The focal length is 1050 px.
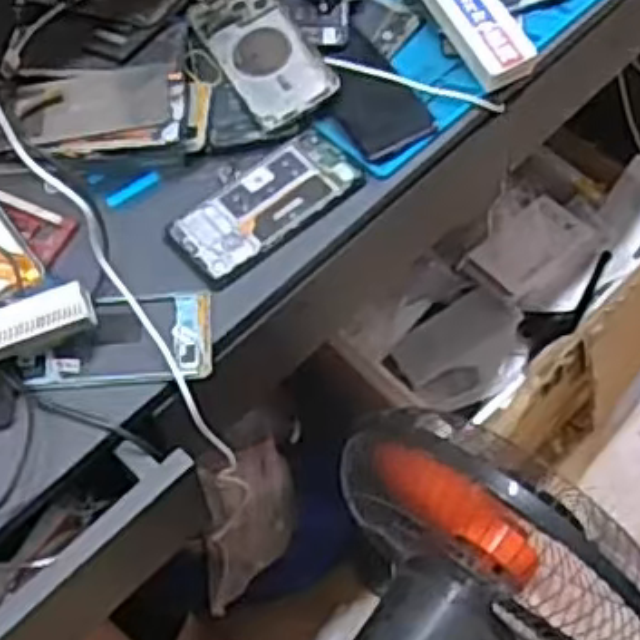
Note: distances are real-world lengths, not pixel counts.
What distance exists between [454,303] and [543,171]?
0.224 metres

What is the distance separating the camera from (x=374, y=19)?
3.021 ft

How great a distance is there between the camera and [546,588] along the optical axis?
94.4 cm

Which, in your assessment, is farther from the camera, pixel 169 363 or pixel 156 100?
pixel 156 100

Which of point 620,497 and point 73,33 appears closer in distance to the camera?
point 73,33

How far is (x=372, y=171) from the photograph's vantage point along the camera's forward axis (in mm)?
852

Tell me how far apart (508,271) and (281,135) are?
56.2 centimetres

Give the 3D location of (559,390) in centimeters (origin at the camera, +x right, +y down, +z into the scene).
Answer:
(29.8, 8.8, 131.8)

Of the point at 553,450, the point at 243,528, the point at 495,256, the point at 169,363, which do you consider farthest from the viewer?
the point at 553,450

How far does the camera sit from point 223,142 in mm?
863

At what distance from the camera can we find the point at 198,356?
0.779 m

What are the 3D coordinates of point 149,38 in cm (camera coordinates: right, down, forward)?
(-14.7, -24.3, 89.6)

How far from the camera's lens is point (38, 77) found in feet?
2.865

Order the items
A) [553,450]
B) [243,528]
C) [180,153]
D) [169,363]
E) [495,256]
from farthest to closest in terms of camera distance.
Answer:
[553,450] > [495,256] > [243,528] > [180,153] > [169,363]

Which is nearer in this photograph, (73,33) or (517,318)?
(73,33)

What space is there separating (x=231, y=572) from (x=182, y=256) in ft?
1.698

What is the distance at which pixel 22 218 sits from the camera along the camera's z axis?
0.834 meters

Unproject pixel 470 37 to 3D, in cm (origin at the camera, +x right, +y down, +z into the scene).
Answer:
(12.5, -23.6, 86.8)

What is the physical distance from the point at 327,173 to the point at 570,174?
2.187 ft

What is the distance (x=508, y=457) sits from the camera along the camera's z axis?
0.954 metres

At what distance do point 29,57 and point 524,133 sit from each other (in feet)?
1.958

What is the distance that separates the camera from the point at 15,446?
74.5 cm

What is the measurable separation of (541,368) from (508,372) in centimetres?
4.0
